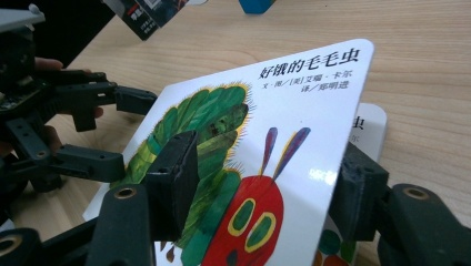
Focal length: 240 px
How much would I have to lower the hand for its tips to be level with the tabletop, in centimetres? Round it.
4 cm
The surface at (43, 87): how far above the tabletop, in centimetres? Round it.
8 cm
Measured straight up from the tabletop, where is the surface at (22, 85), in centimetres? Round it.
9 cm
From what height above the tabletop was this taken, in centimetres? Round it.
13 cm
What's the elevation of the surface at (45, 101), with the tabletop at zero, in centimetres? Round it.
7 cm
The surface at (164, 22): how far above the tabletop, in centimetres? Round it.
0 cm
